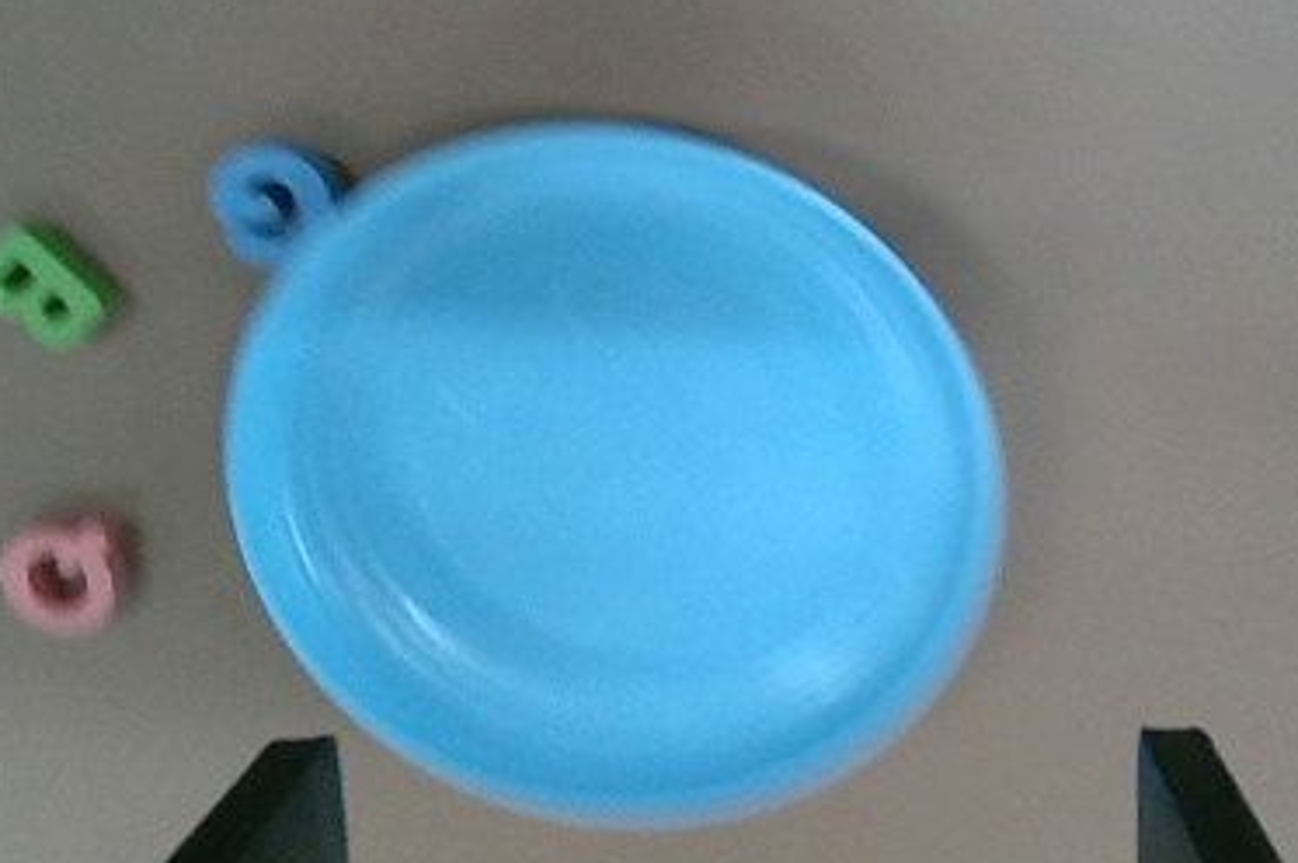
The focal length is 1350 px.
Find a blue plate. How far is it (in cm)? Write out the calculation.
Position in the image: (617, 485)
Endpoints: (227, 473), (1000, 473)
Span in pixels = 1000 - 227 = 773 px
Physical span ≈ 19.7 cm
Distance from the camera = focal length * physical span / span in pixels = 1350 * 19.7 / 773 = 34.4 cm
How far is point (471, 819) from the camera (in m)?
0.409
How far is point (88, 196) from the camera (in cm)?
34.8
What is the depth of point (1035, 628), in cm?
38.4
